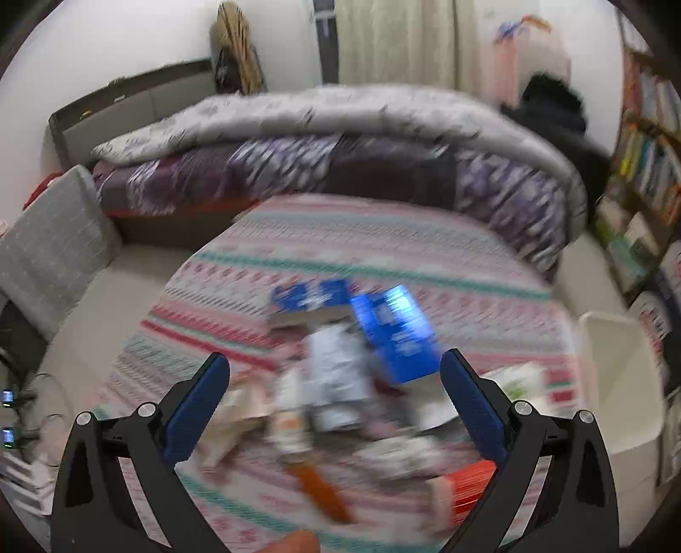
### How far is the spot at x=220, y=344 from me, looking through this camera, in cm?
30.3 centimetres.

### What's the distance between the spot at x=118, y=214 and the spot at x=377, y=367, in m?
1.156 metres.

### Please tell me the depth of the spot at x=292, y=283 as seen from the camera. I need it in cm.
36.4 centimetres.

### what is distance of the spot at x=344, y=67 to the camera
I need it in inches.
70.0 inches.

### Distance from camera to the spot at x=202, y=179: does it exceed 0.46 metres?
Yes.

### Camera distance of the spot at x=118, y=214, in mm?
793 millimetres.

